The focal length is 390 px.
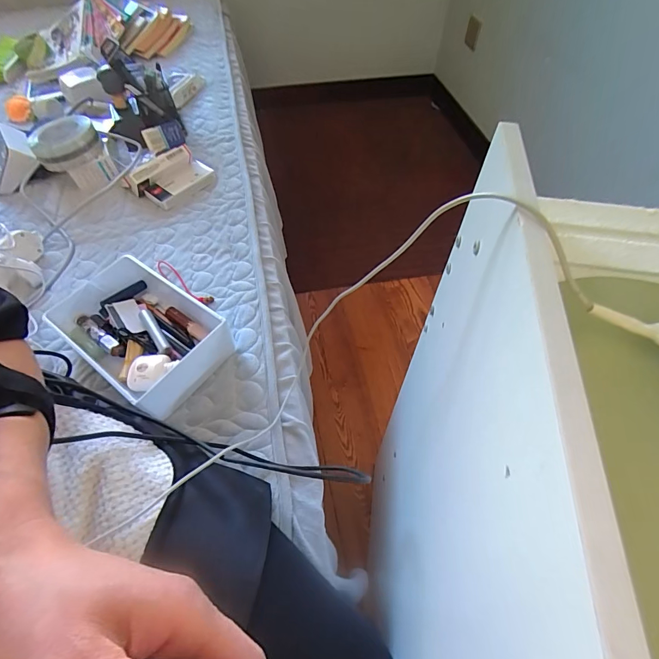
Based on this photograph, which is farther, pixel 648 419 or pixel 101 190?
pixel 101 190

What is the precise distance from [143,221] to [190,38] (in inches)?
29.74

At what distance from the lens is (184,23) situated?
3.755 ft

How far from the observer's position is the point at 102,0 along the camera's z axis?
1116 mm

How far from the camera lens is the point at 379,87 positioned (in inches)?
71.50

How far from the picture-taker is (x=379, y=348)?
1.095 metres

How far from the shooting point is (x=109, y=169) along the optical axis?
792mm

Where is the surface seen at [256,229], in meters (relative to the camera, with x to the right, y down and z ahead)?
(-0.132, -0.179, 0.700)

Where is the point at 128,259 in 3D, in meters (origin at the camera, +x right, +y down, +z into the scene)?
(-0.301, -0.104, 0.586)

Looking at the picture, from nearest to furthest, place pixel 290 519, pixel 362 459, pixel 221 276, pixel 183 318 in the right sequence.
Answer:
1. pixel 290 519
2. pixel 183 318
3. pixel 221 276
4. pixel 362 459

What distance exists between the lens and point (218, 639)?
15.7 cm

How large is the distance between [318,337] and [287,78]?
149.6 centimetres

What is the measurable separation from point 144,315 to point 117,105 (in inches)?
21.77

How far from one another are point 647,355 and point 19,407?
0.356 meters

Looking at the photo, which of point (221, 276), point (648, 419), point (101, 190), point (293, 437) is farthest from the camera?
point (101, 190)

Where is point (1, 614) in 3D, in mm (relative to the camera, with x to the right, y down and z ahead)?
(-115, 100, 137)

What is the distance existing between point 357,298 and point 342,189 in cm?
64.9

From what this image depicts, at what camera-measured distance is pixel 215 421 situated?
49.0 centimetres

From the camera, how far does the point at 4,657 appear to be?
0.127 meters

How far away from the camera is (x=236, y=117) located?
2.970 ft

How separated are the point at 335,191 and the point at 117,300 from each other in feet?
3.944

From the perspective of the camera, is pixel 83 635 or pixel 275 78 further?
pixel 275 78
